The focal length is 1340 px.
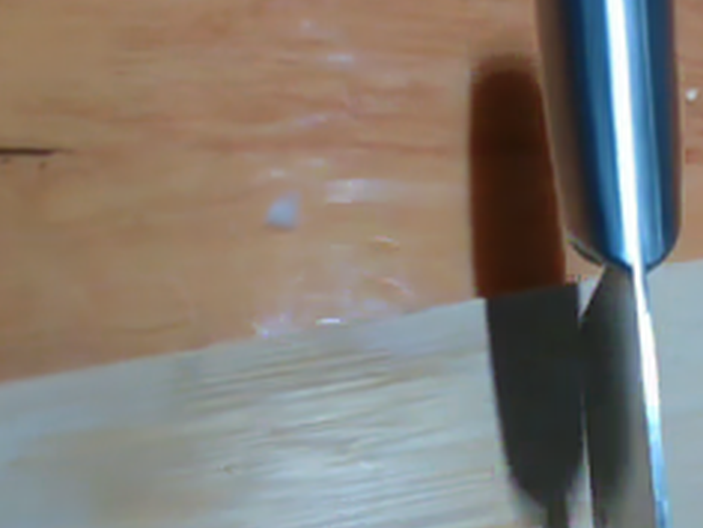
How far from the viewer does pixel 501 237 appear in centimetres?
35.5

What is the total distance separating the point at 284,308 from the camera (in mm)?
349

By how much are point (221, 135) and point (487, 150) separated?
0.07 metres

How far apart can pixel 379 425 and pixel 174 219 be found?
8.2cm

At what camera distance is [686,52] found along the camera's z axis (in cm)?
37.2

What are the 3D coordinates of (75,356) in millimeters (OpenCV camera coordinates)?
(-70, 23, 345)

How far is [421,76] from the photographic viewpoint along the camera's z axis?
14.58 inches

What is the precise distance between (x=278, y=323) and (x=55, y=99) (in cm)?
8.7

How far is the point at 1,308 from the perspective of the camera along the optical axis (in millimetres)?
349

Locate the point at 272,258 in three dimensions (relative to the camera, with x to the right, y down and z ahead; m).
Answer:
(-0.021, -0.002, 0.353)

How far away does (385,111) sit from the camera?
367mm

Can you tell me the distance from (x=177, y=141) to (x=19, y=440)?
9.2 centimetres

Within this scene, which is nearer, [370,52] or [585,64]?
[585,64]

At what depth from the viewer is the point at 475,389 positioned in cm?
32.4

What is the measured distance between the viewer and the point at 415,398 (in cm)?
32.3

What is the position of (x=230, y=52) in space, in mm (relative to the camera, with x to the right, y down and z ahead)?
(-33, -58, 373)

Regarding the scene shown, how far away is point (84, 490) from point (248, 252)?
0.250ft

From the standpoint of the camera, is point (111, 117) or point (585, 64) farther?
point (111, 117)

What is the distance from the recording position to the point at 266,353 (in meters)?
0.33

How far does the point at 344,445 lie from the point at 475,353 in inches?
1.54
